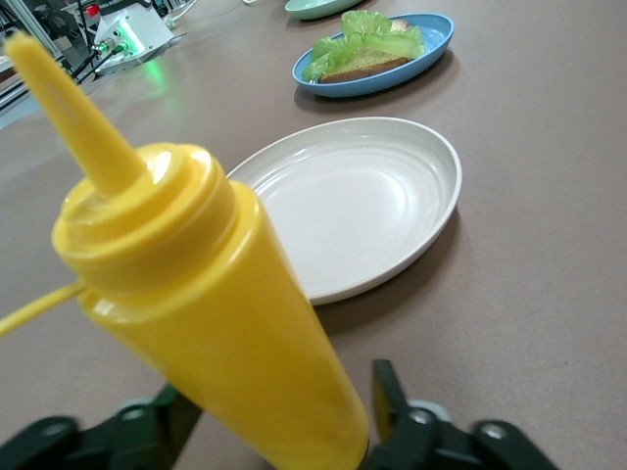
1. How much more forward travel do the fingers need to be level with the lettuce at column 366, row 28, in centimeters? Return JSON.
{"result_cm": 31.7}
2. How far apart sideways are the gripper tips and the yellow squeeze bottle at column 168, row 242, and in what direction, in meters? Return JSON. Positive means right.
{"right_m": -0.017}
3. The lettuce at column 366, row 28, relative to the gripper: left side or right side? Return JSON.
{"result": "right"}
